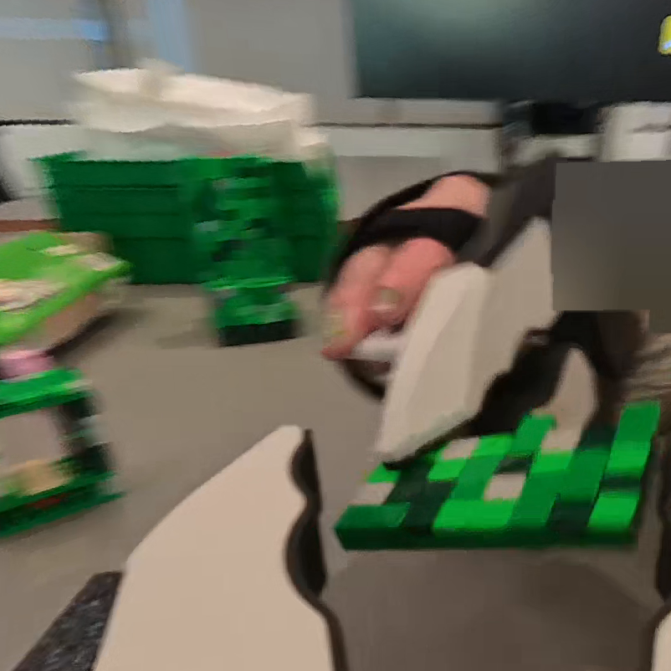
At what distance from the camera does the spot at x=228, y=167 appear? Approx. 62.2 centimeters
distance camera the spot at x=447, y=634 Approx. 24.9 centimeters
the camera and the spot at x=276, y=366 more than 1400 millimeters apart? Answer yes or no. No
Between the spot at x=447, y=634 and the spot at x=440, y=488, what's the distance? Approx. 14.0 centimeters
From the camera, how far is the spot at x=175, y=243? Approx. 82.7 centimeters
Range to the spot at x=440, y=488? Approx. 14.1 centimeters
